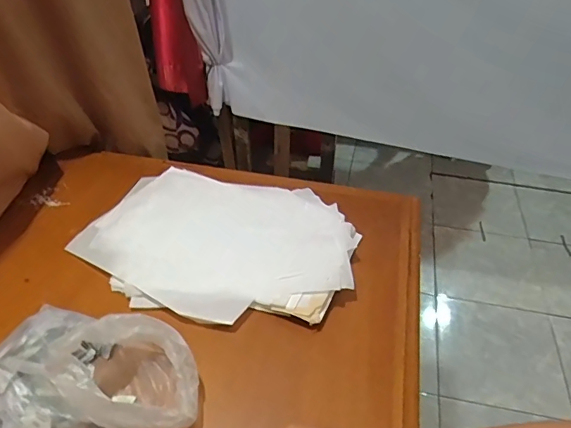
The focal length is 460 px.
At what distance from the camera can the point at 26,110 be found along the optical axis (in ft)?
2.935

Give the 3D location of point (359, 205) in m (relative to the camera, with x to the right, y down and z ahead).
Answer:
(0.142, -0.016, 0.884)

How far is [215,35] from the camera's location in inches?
44.32

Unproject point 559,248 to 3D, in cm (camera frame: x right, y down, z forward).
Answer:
(117.8, 15.0, 194.0)

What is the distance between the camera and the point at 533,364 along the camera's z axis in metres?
1.496

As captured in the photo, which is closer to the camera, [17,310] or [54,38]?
[17,310]

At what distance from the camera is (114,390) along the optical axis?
2.047 ft

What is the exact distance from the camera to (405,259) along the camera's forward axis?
2.648 ft

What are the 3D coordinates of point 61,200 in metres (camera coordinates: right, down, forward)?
(-0.430, -0.026, 0.914)

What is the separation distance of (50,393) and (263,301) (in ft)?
0.974

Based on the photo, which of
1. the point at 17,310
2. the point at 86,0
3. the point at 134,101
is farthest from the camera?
the point at 134,101

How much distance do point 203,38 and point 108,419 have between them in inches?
35.35

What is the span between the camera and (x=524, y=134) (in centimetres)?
123.3

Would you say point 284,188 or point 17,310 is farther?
point 284,188

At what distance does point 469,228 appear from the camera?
6.531 feet

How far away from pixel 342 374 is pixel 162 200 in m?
0.435

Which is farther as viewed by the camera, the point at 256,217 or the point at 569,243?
the point at 569,243

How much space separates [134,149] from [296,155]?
37.46 inches

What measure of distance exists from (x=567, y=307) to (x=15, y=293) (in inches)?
71.74

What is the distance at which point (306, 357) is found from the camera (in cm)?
67.0

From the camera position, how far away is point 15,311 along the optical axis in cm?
72.1

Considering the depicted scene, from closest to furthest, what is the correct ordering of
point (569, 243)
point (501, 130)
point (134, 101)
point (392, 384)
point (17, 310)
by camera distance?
point (392, 384) < point (17, 310) < point (134, 101) < point (501, 130) < point (569, 243)

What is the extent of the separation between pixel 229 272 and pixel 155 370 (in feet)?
0.603
